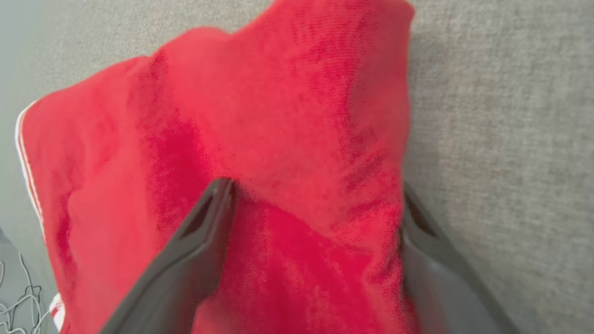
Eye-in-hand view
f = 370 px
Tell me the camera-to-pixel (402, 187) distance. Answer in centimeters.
9.5 cm
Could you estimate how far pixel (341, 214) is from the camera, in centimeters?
9.5 cm
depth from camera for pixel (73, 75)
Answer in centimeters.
27.6 cm
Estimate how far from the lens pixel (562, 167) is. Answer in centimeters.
7.9 cm
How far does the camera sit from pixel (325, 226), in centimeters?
9.8 cm
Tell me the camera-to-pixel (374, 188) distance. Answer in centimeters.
9.3 cm
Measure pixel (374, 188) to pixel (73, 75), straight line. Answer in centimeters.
27.3 cm
